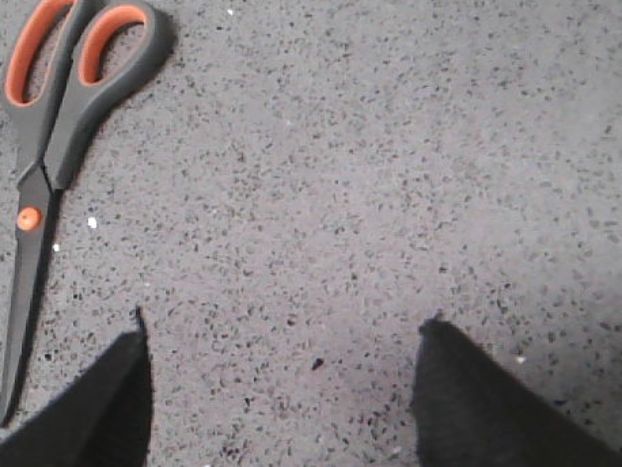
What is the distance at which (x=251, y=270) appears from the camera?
245mm

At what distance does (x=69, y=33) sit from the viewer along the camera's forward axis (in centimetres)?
29.6

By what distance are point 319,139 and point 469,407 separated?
0.178 m

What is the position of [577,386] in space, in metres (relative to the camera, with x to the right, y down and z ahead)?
(0.079, 0.045, 0.204)

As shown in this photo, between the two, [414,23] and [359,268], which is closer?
[359,268]

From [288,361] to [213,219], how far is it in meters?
0.064

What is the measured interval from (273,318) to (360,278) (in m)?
0.034

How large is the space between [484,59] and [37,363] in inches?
8.07

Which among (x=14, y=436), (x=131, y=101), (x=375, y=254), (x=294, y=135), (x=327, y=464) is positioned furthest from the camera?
(x=131, y=101)

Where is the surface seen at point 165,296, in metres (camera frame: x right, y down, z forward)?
(-0.055, 0.024, 0.250)

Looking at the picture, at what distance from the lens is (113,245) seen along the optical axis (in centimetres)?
26.5

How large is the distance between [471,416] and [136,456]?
49 mm

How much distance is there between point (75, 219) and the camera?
0.900 feet

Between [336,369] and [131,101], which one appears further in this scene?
[131,101]

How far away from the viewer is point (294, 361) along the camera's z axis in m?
0.229

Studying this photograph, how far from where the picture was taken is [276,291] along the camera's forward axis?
0.786ft

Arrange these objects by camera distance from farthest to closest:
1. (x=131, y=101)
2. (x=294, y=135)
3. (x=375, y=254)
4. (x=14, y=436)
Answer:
(x=131, y=101) > (x=294, y=135) > (x=375, y=254) > (x=14, y=436)

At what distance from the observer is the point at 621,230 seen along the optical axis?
0.217 metres

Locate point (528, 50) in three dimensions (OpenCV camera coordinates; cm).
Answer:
(8.1, -6.8, 24.8)

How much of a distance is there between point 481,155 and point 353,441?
10.7cm

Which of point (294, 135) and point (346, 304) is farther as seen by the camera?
point (294, 135)

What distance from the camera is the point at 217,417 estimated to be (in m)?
0.229

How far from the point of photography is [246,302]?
9.49 inches
